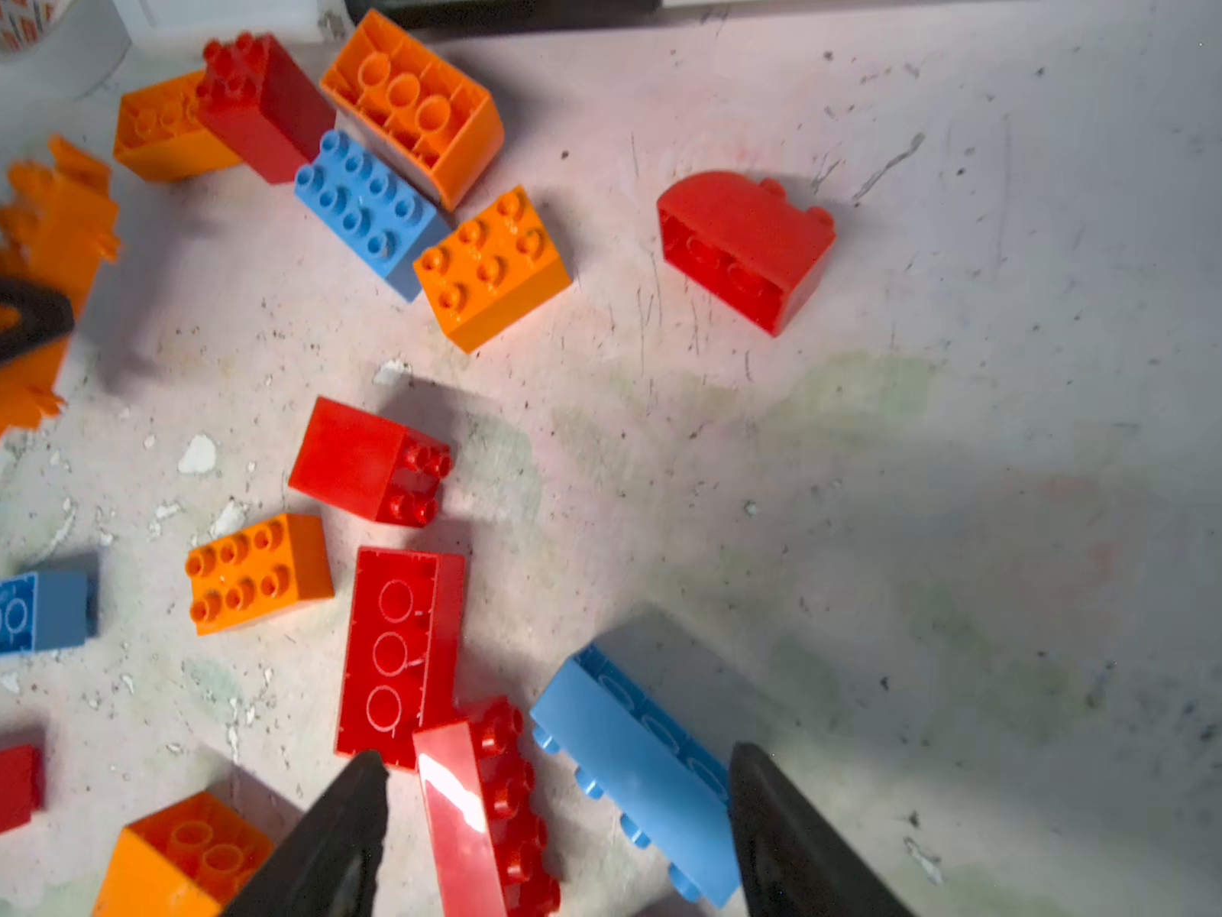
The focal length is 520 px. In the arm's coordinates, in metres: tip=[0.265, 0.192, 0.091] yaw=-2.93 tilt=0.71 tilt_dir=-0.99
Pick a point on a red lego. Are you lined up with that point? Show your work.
Red lego: at (742, 240)
Where the gripper would land if lowered vertically: (597, 710)
Error right in the picture: about 0.044 m
Error up in the picture: about 0.122 m
Picture right, in the arm's axes = (cos(yaw), sin(yaw)) = (cos(-2.93), sin(-2.93)) = (-0.978, -0.210)
Picture up, in the arm's axes = (-sin(yaw), cos(yaw)) = (0.210, -0.978)
Move = error right * picture right + error up * picture up = 0.044 * (-0.978, -0.210) + 0.122 * (0.210, -0.978) = (-0.017, -0.129) m
Target = tip + move = (0.265, 0.192) + (-0.017, -0.129) = (0.248, 0.063) m
Distance to move = sqrt((-0.017)^2 + (-0.129)^2) = 0.130 m
Lined up (within 0.02 m)? 0.130 >= 0.02, so no
